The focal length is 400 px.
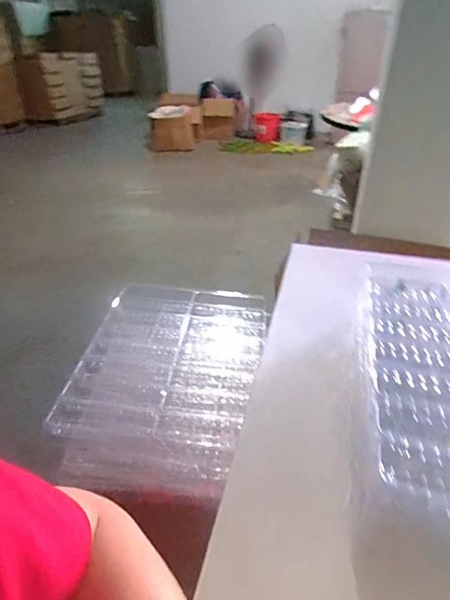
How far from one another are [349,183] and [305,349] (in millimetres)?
1997

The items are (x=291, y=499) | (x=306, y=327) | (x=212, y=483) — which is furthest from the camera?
(x=306, y=327)

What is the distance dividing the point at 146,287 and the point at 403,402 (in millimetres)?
655

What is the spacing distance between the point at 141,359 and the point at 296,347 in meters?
0.314

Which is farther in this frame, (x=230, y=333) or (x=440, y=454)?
(x=230, y=333)

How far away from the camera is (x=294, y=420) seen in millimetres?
553

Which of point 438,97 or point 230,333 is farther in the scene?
point 438,97

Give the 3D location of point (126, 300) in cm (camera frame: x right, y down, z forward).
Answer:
(-22.5, 0.1, 91.9)

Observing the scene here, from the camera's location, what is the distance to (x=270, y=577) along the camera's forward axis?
387 millimetres

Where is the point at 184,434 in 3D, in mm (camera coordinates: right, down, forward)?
(-66, 218, 651)

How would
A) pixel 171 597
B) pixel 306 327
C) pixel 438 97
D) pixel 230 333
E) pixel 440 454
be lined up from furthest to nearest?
pixel 438 97
pixel 230 333
pixel 306 327
pixel 440 454
pixel 171 597

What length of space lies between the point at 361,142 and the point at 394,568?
7.441 feet

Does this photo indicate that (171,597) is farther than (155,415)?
No

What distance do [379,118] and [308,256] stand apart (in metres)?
1.334

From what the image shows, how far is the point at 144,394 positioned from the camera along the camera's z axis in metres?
0.717

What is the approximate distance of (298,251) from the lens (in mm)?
1003

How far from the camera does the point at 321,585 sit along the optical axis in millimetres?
378

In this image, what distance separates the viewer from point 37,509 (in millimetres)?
268

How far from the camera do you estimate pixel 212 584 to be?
0.383 metres

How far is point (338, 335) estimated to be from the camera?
70.5 cm

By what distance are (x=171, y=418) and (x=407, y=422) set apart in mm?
371

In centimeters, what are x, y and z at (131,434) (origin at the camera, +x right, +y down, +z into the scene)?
(-15.0, 21.7, 64.5)

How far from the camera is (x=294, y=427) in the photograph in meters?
0.543
